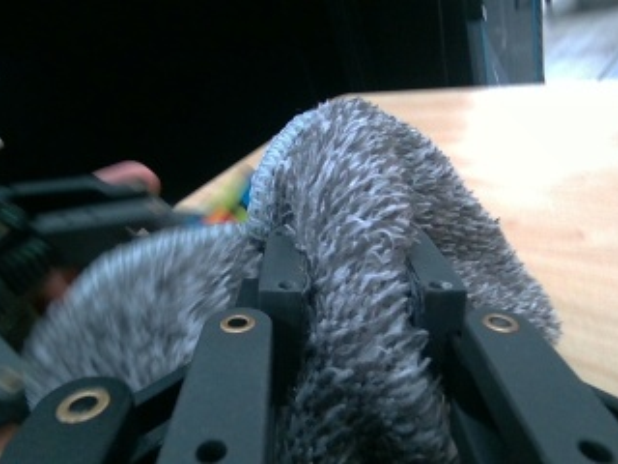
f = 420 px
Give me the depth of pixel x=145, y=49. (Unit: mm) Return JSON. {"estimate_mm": 1019}
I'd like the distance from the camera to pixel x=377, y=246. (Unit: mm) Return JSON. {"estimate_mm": 81}
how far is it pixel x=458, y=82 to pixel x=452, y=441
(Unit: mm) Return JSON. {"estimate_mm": 1485}
